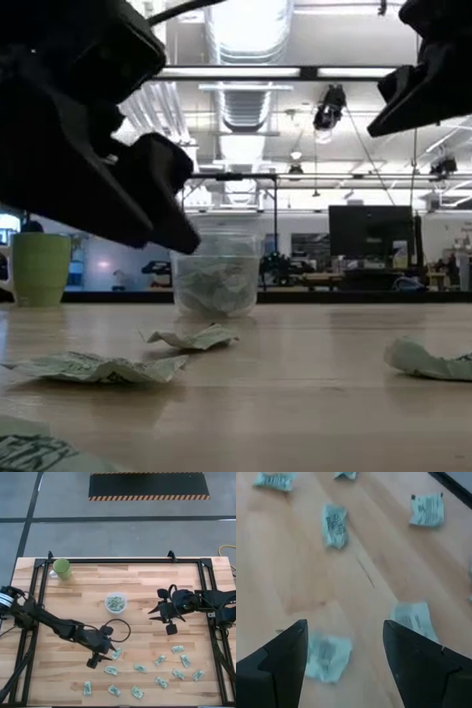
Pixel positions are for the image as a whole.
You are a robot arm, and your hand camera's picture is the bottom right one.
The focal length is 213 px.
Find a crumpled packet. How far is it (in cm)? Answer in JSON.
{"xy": [326, 657], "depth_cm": 14.7}
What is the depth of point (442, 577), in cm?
18.6
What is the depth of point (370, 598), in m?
0.175
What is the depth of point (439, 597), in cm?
17.6
